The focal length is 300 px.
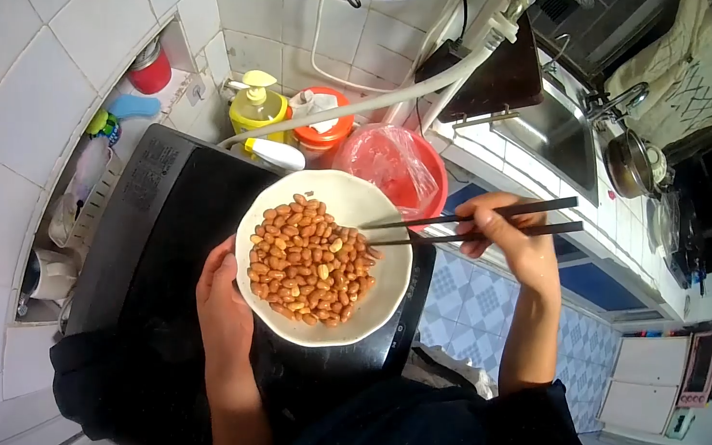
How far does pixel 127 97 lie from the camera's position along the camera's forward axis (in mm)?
426

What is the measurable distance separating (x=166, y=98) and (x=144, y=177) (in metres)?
0.245

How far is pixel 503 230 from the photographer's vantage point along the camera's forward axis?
0.784ft

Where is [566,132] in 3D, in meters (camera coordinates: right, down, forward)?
(0.794, -0.324, 0.861)

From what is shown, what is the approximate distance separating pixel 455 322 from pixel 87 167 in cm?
146.9

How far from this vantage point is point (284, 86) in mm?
661

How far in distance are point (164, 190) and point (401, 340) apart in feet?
1.351

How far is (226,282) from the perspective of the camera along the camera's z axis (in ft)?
0.873

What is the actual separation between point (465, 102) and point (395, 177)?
9.08 inches

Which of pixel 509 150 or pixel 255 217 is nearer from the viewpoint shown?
pixel 255 217

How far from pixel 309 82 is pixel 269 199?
0.423 m

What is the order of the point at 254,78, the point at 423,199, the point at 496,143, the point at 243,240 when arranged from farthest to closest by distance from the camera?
1. the point at 496,143
2. the point at 423,199
3. the point at 254,78
4. the point at 243,240

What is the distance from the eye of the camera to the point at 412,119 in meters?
0.619

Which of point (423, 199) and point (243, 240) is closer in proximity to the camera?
point (243, 240)

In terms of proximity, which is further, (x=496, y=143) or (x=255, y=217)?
(x=496, y=143)

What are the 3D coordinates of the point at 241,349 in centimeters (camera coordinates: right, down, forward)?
(-11.6, 13.2, 27.1)

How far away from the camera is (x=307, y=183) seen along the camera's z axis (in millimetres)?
337

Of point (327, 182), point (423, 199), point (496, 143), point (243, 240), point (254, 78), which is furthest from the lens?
point (496, 143)

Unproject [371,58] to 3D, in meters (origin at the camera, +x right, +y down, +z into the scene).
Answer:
(0.038, -0.315, 0.510)

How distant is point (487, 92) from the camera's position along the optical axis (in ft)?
1.694

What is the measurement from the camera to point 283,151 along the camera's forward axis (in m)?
0.446

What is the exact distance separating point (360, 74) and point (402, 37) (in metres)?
0.142

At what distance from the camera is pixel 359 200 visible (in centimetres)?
35.5
